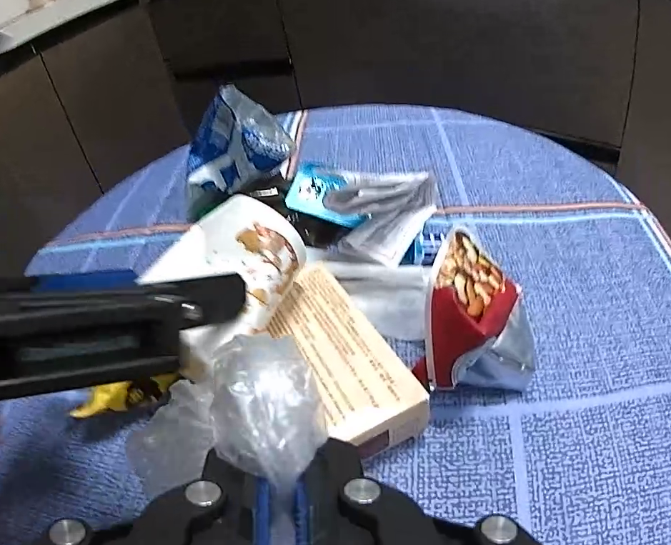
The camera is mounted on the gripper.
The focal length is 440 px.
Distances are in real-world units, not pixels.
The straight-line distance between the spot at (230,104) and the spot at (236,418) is 26.2 cm.
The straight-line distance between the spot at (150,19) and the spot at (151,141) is 31.6 cm.
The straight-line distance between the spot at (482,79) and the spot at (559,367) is 67.3 cm.
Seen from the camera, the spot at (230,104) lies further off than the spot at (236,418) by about 20.5 cm.
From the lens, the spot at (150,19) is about 87.6 cm away.
